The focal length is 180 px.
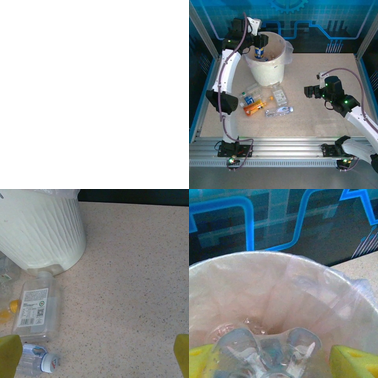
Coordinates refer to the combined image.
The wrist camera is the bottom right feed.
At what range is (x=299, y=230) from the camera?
42.2 centimetres

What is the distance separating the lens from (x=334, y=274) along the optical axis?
21.0cm

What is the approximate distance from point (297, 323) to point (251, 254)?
0.146 metres

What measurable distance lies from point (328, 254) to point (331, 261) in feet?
0.158

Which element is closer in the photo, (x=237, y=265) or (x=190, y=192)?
(x=237, y=265)

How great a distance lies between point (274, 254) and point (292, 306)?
0.316 feet

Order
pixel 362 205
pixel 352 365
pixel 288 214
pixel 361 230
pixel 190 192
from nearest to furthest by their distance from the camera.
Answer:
1. pixel 352 365
2. pixel 190 192
3. pixel 288 214
4. pixel 362 205
5. pixel 361 230

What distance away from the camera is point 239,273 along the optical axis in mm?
227

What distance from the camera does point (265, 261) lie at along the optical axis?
0.732ft

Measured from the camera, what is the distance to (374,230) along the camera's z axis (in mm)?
587

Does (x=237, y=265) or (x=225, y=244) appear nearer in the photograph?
(x=237, y=265)

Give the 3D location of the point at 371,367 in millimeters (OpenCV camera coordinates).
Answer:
(34, 32, 70)

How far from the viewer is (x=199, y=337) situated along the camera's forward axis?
0.266 meters

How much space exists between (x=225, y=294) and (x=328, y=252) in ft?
1.301

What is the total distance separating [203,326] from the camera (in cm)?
26.3

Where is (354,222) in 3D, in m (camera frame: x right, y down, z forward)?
(0.192, -0.164, 0.502)

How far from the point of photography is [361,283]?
20.5 cm
